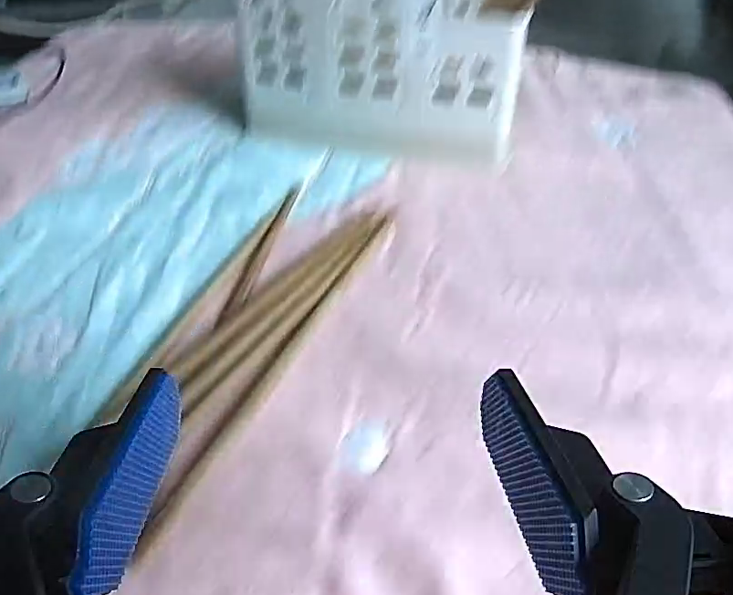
the spot at 190,67 camera depth = 49 cm
camera-to-spot at 216,325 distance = 28 cm
depth excess of the spot at 372,201 over the spot at 379,512 = 13 cm
front-most of the spot at 389,13, the spot at 708,191 = The spot at 389,13
the spot at 652,208 depth (from camera) = 35 cm
straight-line distance the spot at 372,201 to the spot at 379,512 = 20 cm
